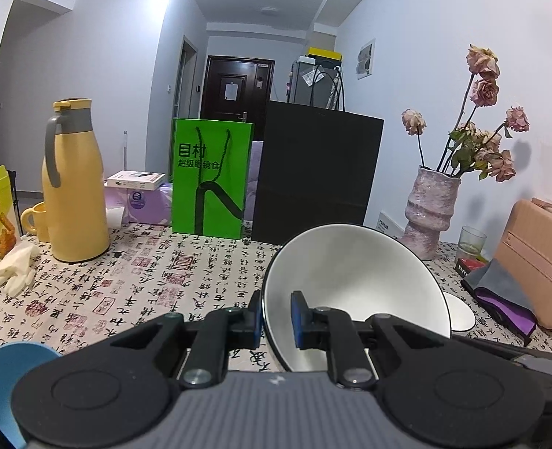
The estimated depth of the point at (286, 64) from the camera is 175.3 inches.
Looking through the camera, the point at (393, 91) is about 64.2 inches away.
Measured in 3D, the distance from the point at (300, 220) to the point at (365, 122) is 10.9 inches.
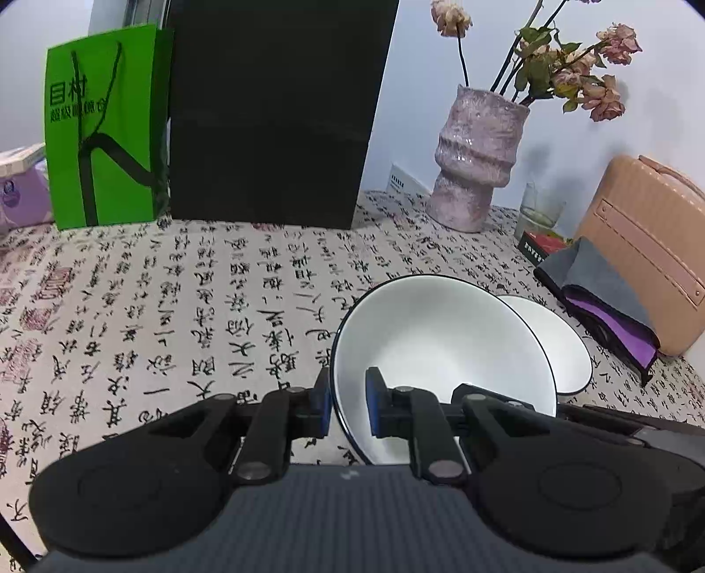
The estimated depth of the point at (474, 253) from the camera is 19.5 inches.
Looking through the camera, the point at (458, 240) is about 20.6 inches away.
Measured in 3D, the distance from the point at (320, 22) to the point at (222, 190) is 10.0 inches.
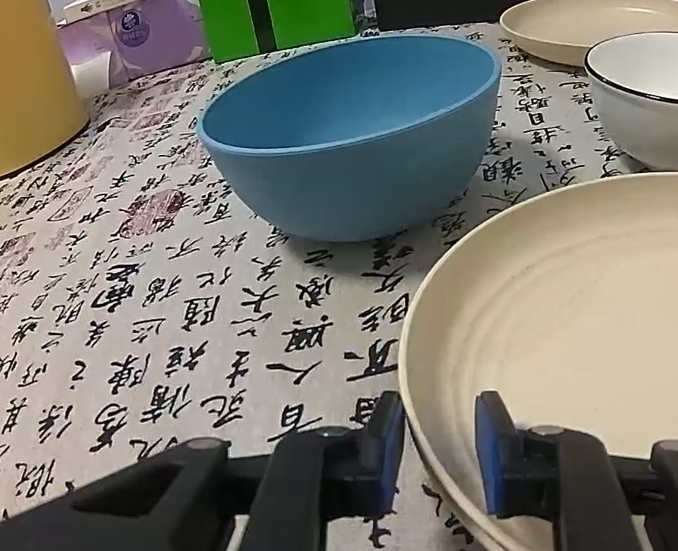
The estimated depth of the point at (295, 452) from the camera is 3.8 inches.
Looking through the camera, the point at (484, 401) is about 5.2 inches away.
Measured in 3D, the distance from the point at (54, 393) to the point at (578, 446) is 10.1 inches.
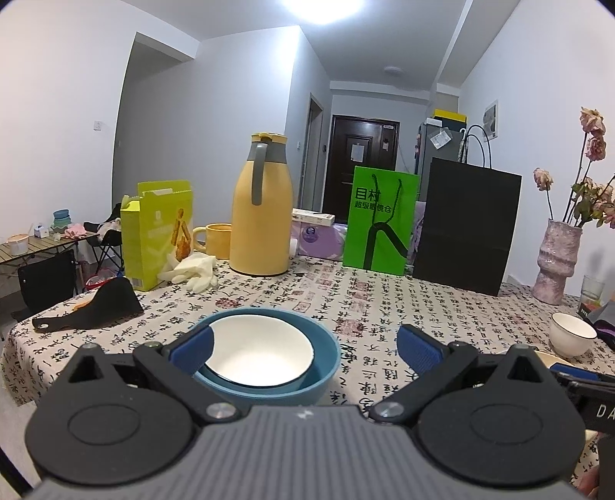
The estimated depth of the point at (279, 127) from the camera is 115.5 inches.
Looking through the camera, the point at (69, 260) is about 42.4 inches away.
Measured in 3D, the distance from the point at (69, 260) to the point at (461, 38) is 141.8 inches.
